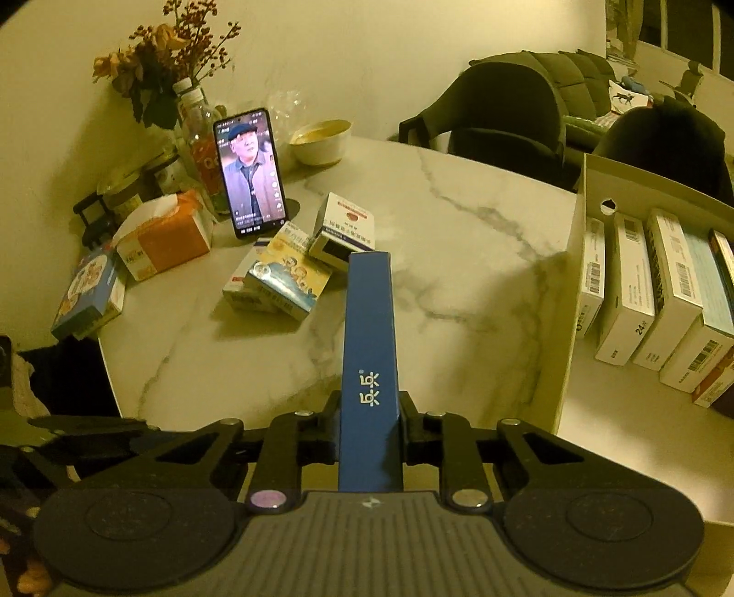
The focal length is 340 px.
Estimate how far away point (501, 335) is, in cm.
27.3
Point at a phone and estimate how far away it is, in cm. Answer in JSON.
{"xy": [246, 148], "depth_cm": 36.8}
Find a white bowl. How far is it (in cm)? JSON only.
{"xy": [319, 143], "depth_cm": 49.3}
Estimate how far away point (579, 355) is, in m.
0.243
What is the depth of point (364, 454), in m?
0.105
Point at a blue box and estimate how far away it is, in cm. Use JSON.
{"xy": [370, 454], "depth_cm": 10.5}
